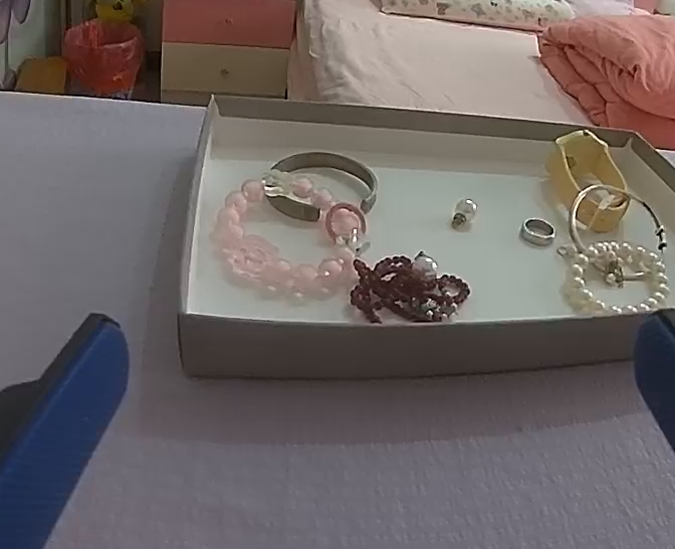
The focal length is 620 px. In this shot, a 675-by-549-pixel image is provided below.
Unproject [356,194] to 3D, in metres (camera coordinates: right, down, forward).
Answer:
(0.011, -0.049, 0.377)

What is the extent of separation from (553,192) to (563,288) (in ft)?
0.36

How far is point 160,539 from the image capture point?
195 millimetres

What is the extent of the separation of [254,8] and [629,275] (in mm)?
1740

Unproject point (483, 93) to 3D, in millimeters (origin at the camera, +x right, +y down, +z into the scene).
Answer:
(337, -412, 1348)

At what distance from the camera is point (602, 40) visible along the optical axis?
4.174 feet

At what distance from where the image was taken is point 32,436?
78 mm

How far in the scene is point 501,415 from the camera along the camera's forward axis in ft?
0.84

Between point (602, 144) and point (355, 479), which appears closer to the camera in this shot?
point (355, 479)

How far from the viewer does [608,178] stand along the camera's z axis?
1.333 ft

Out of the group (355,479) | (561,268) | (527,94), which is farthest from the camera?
(527,94)

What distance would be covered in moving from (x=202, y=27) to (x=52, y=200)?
1685 mm

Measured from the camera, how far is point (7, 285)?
27.5cm

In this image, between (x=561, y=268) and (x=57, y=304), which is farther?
(x=561, y=268)

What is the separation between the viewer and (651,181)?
419 mm

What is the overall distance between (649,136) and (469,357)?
119.0 cm

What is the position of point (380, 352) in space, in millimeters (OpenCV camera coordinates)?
(17, 32, 253)

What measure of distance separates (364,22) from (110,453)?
5.282ft

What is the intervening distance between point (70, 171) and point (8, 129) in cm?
8.2

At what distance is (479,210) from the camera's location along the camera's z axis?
1.247 ft

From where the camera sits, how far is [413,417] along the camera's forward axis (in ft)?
0.83

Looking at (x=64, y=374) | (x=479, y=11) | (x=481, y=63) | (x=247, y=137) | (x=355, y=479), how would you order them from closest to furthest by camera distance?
(x=64, y=374), (x=355, y=479), (x=247, y=137), (x=481, y=63), (x=479, y=11)
